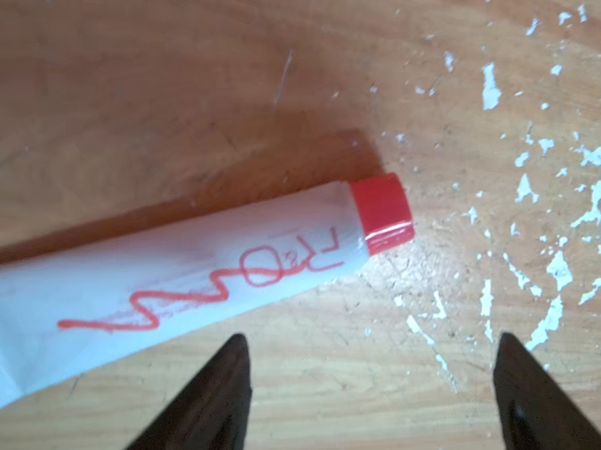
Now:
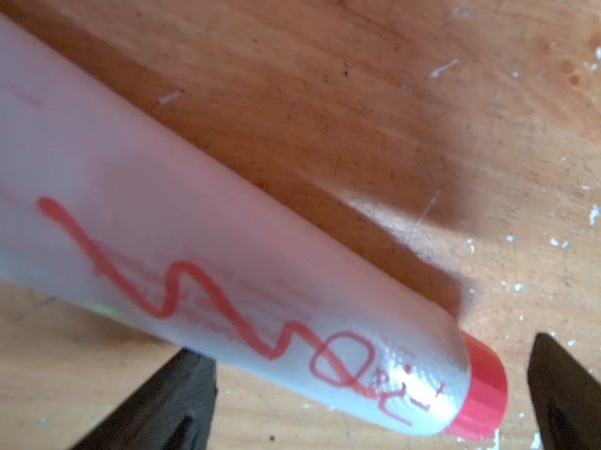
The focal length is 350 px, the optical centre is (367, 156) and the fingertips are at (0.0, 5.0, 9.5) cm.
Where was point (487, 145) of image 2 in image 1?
[321, 6]
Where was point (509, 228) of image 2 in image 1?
[369, 80]
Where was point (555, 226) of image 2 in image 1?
[414, 75]
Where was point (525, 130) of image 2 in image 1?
out of view
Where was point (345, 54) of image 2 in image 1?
out of view
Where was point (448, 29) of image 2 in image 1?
out of view
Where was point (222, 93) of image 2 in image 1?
out of view
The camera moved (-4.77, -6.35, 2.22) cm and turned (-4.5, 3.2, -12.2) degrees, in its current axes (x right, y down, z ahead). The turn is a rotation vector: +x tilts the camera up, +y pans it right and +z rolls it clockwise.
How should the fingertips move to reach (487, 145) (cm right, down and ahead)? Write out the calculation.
Same point in image 1: (321, 6)
Lens distortion: small
Without the rotation = (321, 6) rotated by (4.5, -3.2, 12.2) degrees = (336, -38)
Parallax in y = -38 - 145 = -183 px
Pixels from centre = -38 - 156 = -194 px
Depth = (focal length * move down - pixels from centre * move ahead) / parallax = (350 * (-6.35) - (-194) * 2.22) / (-183) = (-2222.5 - (-430.68)) / (-183) = -1791.82 / (-183) = 9.8 cm
Right of the camera = (x - centre x) * depth / focal length = (487 - 367) * 9.8 / 350 = 3.4 cm
Down from the camera = (y - centre y) * depth / focal length = (145 - 156) * 9.8 / 350 = -0.3 cm
From the fingertips = (right, down, depth) - fingertips = (3.4, -0.3, 9.8) - (0.0, 5.0, 9.5) = (3.4, -5.3, 0.3) cm
Would closing now pinch that exact spot? no
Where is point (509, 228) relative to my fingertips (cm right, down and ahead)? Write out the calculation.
Same point in image 1: (369, 80)
Lens distortion: small
Without the rotation = (369, 80) rotated by (4.5, -3.2, 12.2) degrees = (369, 51)
Parallax in y = 51 - 228 = -177 px
Pixels from centre = 51 - 156 = -105 px
Depth = (focal length * move down - pixels from centre * move ahead) / parallax = (350 * (-6.35) - (-105) * 2.22) / (-177) = (-2222.5 - (-233.1)) / (-177) = -1989.4 / (-177) = 11.2 cm
Right of the camera = (x - centre x) * depth / focal length = (509 - 367) * 11.2 / 350 = 4.5 cm
Down from the camera = (y - centre y) * depth / focal length = (228 - 156) * 11.2 / 350 = 2.3 cm
From the fingertips = (right, down, depth) - fingertips = (4.5, 2.3, 11.2) - (0.0, 5.0, 9.5) = (4.5, -2.7, 1.7) cm
Would closing now pinch that exact spot? no
